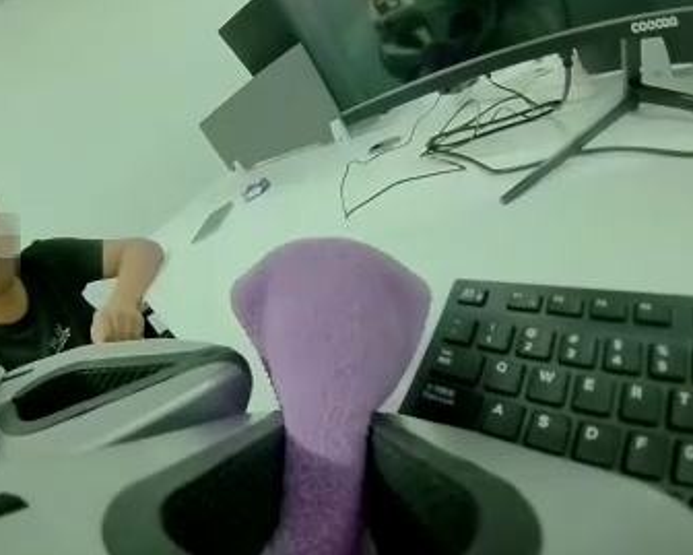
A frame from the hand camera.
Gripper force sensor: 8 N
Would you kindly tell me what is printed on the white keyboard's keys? The keyboard is black; its keys show letters, numbers and symbols.
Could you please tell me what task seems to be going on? The gripper seems to be holding and moving a soft purple item over a desk.
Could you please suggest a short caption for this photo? Gripper at work on an office desk
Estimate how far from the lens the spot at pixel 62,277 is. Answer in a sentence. It's roughly 22.8in from the lens.
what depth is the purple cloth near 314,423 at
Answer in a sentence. The camera is 3.7in from the purple cloth near 314,423.
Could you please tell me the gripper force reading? 8 N
